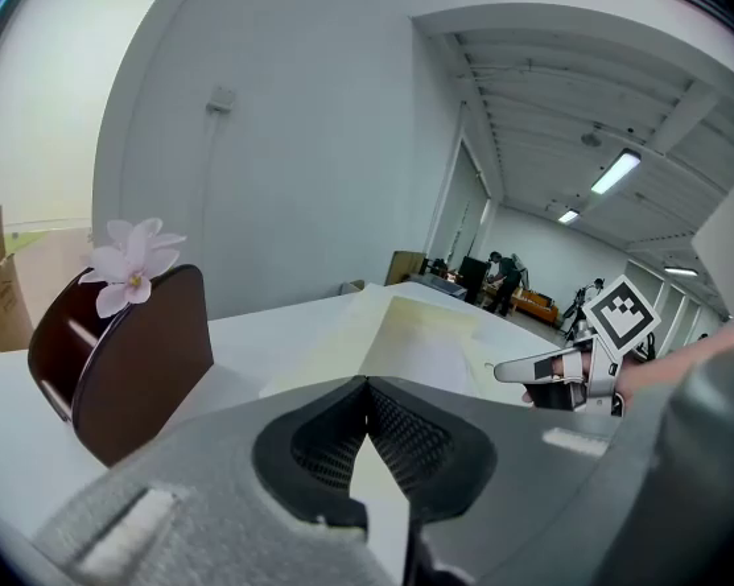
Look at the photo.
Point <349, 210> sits 1.052 metres from the camera.
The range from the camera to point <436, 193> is 1.763 metres.
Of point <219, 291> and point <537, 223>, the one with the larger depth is point <537, 223>.
